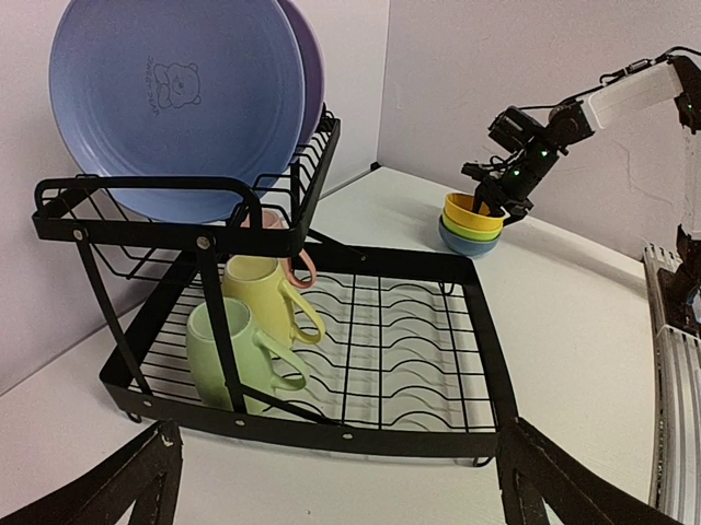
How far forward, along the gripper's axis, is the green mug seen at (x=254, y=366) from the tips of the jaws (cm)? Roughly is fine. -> 18 centimeters in the pointing direction.
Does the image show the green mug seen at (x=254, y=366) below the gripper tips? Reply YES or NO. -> NO.
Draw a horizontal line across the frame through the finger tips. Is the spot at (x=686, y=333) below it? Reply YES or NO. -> NO.
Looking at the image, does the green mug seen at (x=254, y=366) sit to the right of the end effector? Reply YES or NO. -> NO.
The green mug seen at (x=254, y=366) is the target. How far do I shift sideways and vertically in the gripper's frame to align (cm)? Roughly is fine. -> Go 7 centimeters to the left and 13 centimeters down.
